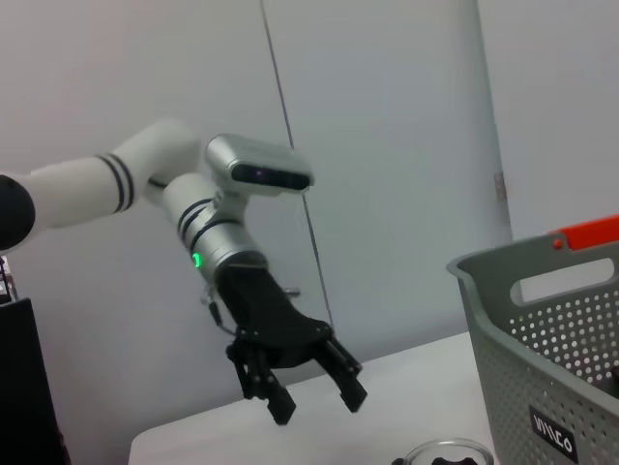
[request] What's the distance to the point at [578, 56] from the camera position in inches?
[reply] ~30.1 inches
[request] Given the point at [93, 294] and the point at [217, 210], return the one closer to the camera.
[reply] the point at [217, 210]
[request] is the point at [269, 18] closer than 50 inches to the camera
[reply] yes
